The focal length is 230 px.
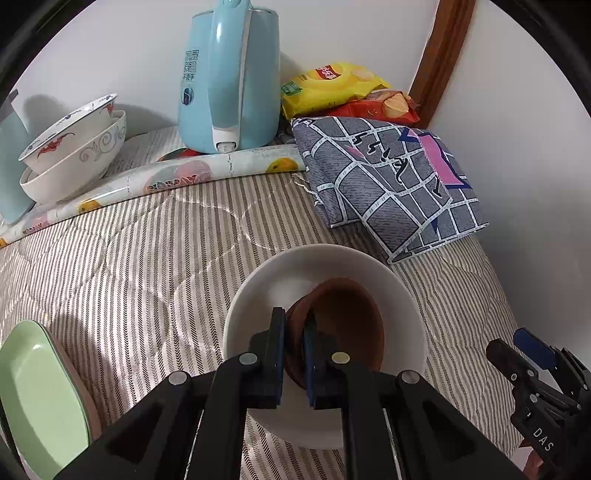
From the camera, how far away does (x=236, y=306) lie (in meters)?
0.12

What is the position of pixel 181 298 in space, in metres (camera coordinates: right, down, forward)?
(-0.091, 0.034, 0.170)

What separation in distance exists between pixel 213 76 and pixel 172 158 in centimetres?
15.9

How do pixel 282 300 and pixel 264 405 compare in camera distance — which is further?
pixel 282 300

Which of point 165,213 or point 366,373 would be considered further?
point 165,213

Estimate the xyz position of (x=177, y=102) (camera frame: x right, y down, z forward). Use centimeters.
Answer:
(-20.0, -26.8, 29.0)

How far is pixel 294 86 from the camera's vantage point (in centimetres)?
27.3

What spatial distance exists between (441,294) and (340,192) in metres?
0.16

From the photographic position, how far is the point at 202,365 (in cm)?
14.6

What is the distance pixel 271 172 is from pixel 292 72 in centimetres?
23.5

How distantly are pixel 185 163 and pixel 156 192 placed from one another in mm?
51

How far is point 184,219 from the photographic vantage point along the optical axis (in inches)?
8.34

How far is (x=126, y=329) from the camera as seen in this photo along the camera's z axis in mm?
145

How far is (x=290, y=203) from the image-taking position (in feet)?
0.80

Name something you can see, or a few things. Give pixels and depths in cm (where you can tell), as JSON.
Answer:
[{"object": "pale green plate", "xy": [33, 398]}, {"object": "striped quilt", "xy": [147, 251], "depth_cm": 18.6}, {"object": "brown saucer", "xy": [347, 325], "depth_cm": 12.9}, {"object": "light blue electric kettle", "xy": [229, 81], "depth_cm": 14.5}, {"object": "white bowl", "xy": [255, 295], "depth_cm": 13.3}, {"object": "folded grey checked cloth", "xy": [391, 184]}]

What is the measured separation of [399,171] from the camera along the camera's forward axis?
0.797ft

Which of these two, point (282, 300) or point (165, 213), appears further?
point (165, 213)

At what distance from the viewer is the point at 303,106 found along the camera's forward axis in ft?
0.91
